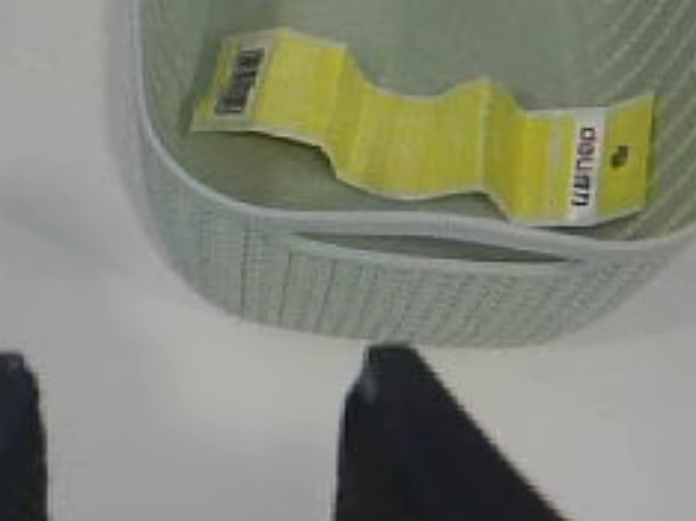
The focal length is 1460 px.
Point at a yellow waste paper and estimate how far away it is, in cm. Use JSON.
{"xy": [554, 165], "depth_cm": 43.8}
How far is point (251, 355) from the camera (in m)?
0.41
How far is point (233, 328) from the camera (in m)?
0.42
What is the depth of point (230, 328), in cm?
41.6
